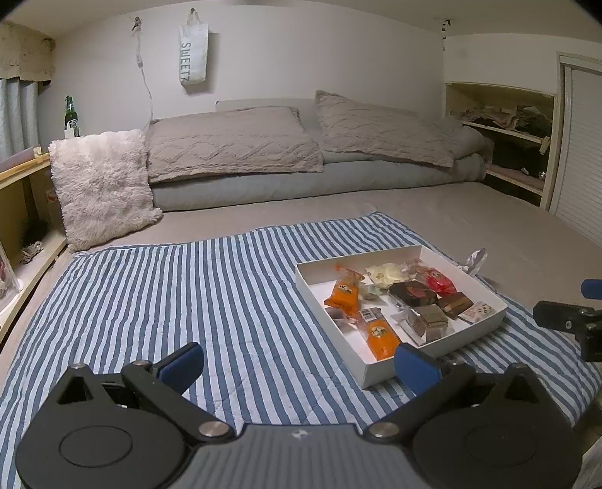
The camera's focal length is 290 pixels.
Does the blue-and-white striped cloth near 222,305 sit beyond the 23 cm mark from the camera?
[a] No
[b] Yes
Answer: b
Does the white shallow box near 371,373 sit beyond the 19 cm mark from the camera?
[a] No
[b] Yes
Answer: b
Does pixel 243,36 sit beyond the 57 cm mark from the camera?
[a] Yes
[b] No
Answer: a
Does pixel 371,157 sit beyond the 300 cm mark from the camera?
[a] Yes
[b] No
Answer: b
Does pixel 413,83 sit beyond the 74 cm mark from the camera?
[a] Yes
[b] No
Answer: a
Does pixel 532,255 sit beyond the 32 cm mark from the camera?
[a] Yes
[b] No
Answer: a
